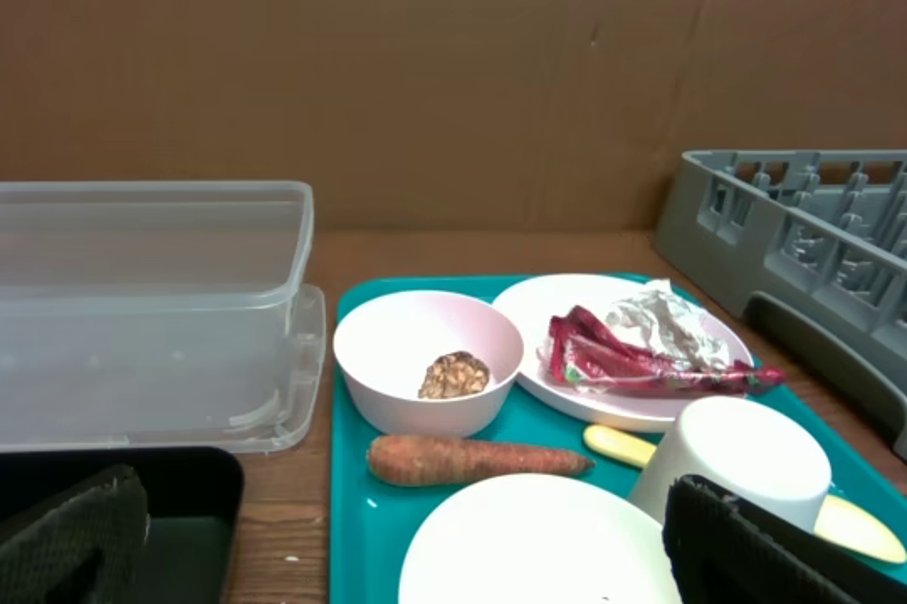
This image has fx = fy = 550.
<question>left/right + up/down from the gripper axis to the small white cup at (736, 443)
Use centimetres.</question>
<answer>13.4 cm to the right, then 7.6 cm down</answer>
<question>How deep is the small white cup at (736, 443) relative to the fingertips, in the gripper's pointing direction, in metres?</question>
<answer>0.102 m</answer>
